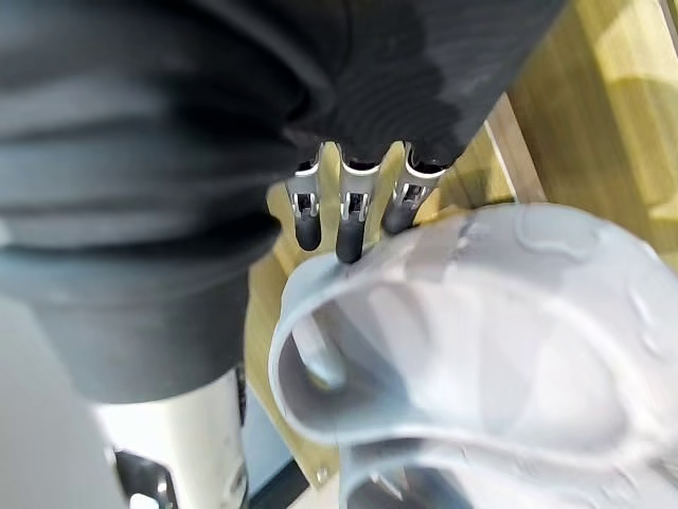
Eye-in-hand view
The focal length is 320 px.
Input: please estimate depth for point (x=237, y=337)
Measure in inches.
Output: The camera is 2.5 inches from point (x=237, y=337).
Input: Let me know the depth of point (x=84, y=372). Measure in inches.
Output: Point (x=84, y=372) sits about 2.0 inches away.
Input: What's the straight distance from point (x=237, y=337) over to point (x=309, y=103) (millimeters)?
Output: approx 48 millimeters
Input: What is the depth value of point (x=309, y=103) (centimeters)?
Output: 6.0 centimeters or so.
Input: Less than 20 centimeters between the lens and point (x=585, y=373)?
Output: yes
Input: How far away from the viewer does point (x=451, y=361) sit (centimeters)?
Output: 14.4 centimeters from the camera.
